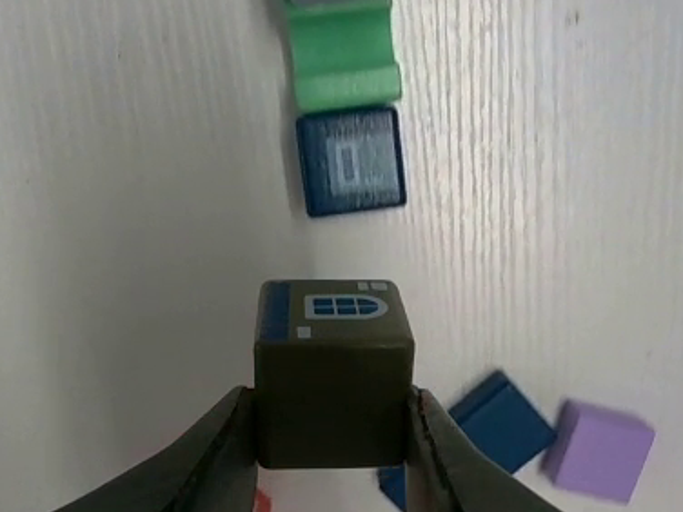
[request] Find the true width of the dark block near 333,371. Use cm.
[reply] 2.9 centimetres
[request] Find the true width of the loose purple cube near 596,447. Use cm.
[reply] 3.2 centimetres
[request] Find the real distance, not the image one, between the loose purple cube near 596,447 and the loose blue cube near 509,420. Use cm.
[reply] 3.4 centimetres
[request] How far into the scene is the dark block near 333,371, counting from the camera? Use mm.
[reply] 131 millimetres
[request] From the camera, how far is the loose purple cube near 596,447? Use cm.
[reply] 25.0 centimetres
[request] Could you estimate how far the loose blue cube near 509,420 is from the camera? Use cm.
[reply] 24.5 centimetres
